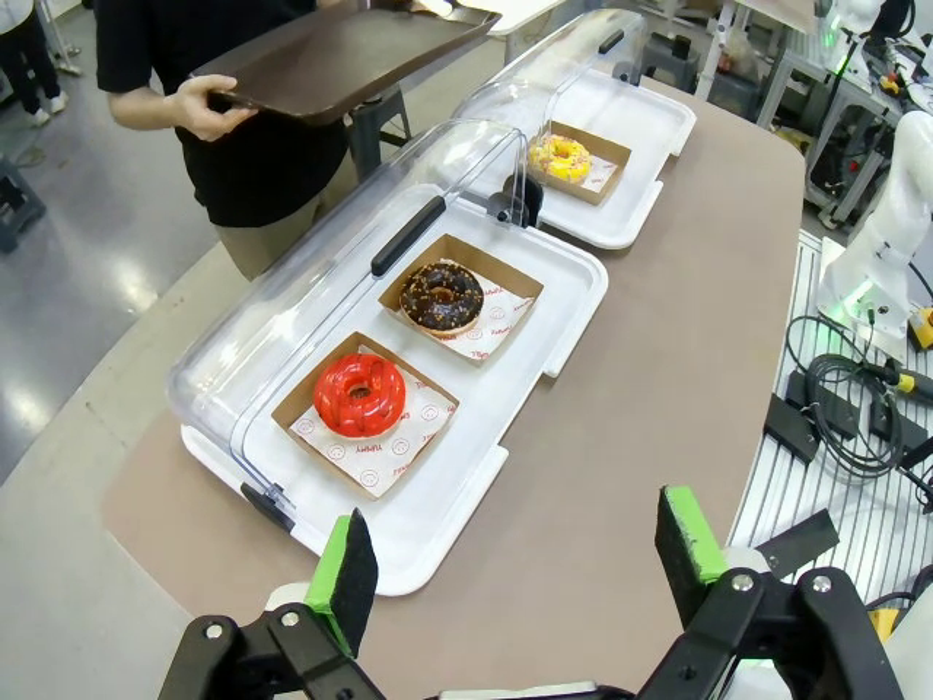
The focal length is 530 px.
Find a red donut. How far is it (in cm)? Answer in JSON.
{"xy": [360, 390], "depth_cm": 51.8}
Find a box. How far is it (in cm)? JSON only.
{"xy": [477, 343], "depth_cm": 57.3}
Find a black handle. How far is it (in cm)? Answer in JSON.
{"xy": [435, 207], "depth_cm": 42.0}
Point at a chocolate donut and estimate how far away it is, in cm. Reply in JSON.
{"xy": [442, 295], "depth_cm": 58.6}
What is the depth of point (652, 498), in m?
0.504
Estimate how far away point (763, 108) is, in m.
1.902
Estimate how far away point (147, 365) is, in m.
1.560
